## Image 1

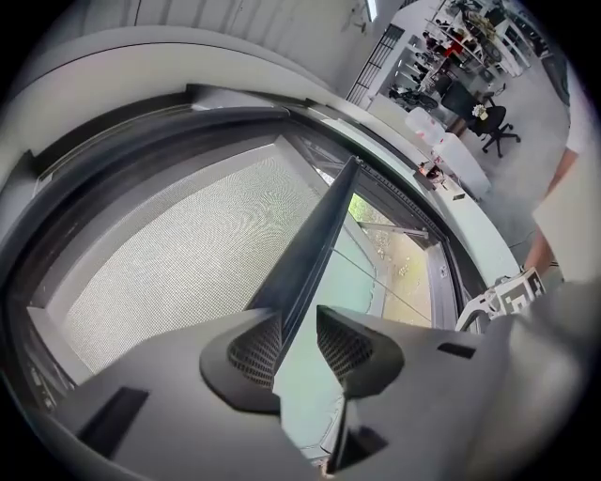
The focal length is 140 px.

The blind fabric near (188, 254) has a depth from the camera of 0.22 meters.
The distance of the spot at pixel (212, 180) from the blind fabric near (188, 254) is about 0.18 meters.
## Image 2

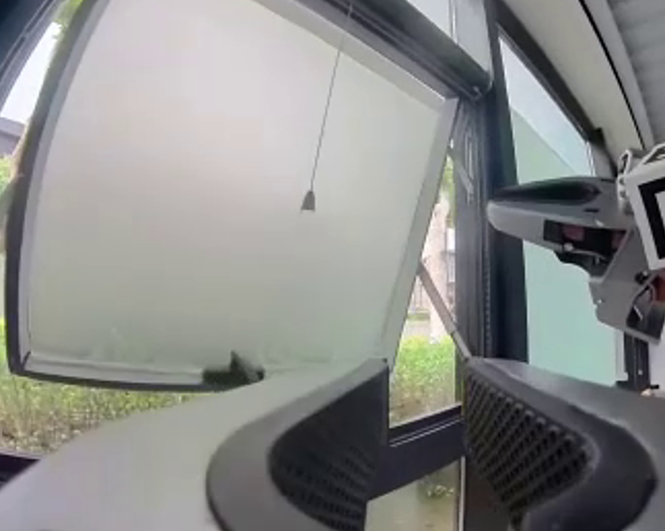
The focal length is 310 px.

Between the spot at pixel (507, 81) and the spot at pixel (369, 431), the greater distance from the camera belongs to the spot at pixel (507, 81).
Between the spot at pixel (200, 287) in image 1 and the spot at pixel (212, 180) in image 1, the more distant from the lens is the spot at pixel (212, 180) in image 1.
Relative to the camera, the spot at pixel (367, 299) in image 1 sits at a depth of 0.51 meters.
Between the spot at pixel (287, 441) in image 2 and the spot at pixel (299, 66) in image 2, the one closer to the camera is the spot at pixel (287, 441) in image 2.
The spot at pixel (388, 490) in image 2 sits 0.42 meters from the camera.
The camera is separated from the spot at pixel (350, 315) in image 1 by 0.09 meters.
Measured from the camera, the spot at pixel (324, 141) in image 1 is 0.43 meters away.
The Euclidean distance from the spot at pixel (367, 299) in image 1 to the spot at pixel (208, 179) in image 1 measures 0.66 meters.
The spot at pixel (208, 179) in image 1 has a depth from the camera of 0.29 meters.
